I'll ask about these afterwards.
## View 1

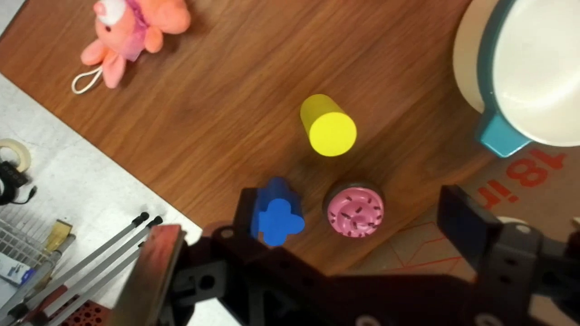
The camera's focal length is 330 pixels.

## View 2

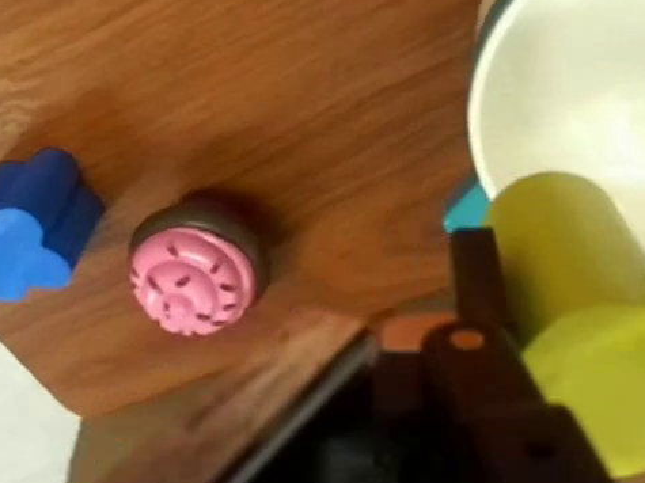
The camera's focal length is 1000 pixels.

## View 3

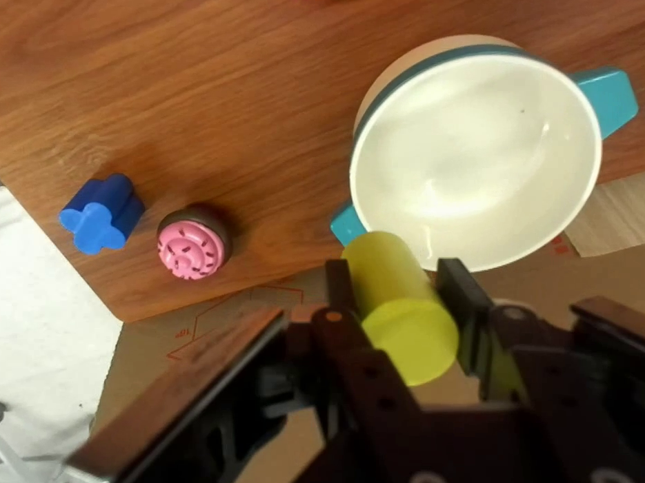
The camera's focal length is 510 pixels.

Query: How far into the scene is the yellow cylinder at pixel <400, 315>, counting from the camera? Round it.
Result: 5 in.
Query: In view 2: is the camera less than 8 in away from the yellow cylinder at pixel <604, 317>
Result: Yes.
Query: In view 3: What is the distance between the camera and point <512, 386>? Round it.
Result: 4 in.
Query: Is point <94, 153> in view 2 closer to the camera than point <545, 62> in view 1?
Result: No.
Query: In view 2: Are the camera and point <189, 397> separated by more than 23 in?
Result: No.
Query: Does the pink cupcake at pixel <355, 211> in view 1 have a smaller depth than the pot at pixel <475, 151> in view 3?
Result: Yes.
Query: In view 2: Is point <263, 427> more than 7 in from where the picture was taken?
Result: No.
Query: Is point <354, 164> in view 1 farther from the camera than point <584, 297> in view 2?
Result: Yes.
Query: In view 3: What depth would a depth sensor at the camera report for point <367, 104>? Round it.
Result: 11 in.
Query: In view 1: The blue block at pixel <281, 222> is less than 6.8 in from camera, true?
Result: No.
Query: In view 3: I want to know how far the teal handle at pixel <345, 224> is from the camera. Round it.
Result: 11 in.
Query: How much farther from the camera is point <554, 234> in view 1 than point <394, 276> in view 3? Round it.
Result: 3 in.
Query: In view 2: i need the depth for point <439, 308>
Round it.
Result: 16 in.
